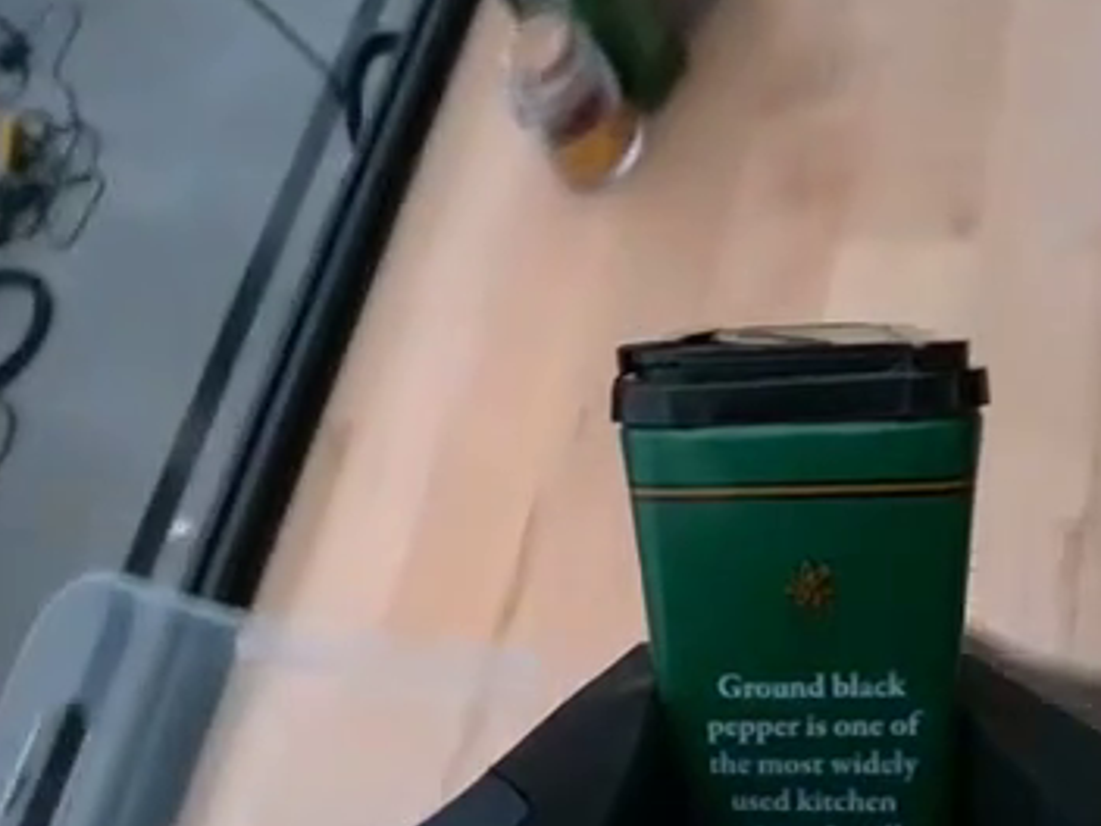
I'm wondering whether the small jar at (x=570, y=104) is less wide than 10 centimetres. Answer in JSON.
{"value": true}

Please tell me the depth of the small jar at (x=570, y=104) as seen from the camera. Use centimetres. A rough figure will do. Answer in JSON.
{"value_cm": 38}

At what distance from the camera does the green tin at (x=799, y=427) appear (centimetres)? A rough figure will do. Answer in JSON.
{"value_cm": 8}

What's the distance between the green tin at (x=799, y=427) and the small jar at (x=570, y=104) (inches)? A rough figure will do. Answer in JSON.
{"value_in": 13}

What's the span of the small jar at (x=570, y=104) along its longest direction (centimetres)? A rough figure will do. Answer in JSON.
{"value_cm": 6}

